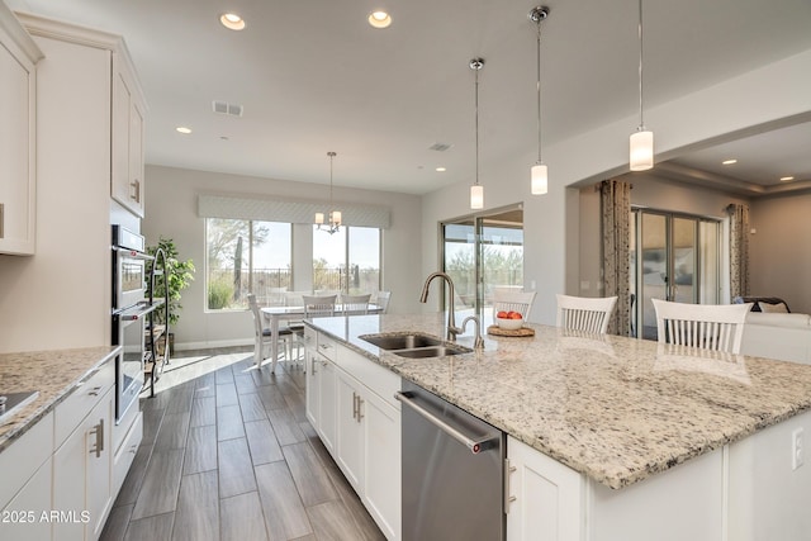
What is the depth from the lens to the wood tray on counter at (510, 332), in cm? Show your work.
Edges: (487, 330), (535, 332)
Real size parallel to the image plane ≈ 28.8 cm
Size in pixels = √((535 − 487)² + (332 − 330)²) = 48 px
Focal length ≈ 370 px
Distance = focal length × real size ÷ size in pixels = 370 × 28.8 ÷ 48 = 222.0 cm
